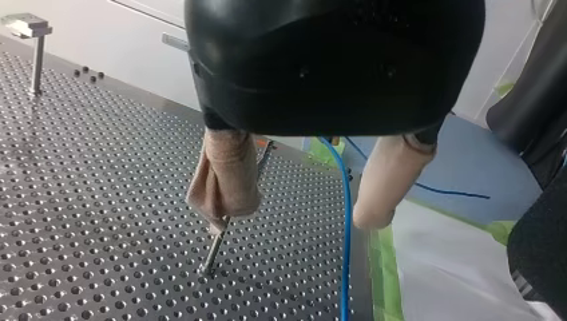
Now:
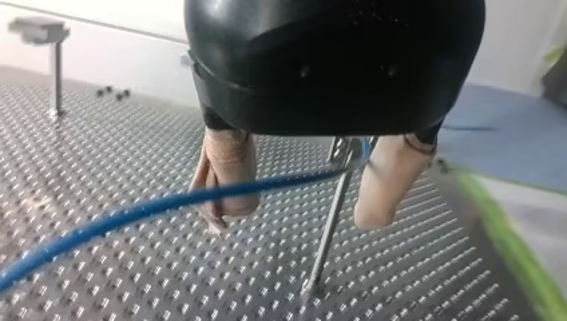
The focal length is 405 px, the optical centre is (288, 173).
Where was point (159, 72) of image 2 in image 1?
[142, 46]
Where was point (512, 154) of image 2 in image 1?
[431, 177]
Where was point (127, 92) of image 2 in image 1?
[102, 75]
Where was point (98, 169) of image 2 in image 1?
[63, 150]
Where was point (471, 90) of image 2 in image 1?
hidden
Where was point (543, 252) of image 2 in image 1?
[407, 266]
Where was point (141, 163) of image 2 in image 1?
[99, 149]
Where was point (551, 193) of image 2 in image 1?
[447, 217]
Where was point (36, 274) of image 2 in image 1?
[2, 233]
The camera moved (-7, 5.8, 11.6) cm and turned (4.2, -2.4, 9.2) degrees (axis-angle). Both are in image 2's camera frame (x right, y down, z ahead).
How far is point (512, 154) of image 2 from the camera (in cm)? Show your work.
Same point in image 1: (431, 177)
Lens distortion: small
Without the rotation = (431, 177) rotated by (-4.2, 2.4, -9.2) degrees = (452, 182)
Shift in x = 452 − 512 = -60 px
Pixels from centre = 452 − 288 = 164 px
Depth = (focal length × move right − pixels from centre × move ahead) / shift = (405 × (-7) − 164 × 11.6) / (-60) = (-2835 − 1902.4) / (-60) = -4737.4 / (-60) = 79.0 cm
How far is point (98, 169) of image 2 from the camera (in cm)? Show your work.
Same point in image 1: (63, 150)
Lens distortion: small
Without the rotation = (63, 150) rotated by (-4.2, 2.4, -9.2) degrees = (86, 214)
Shift in y = 214 − 169 = 45 px
Pixels from centre = 214 − 173 = 41 px
Depth = (focal length × move down − pixels from centre × move ahead) / shift = (405 × 5.8 − 41 × 11.6) / 45 = (2349 − 475.6) / 45 = 1873.4 / 45 = 41.6 cm
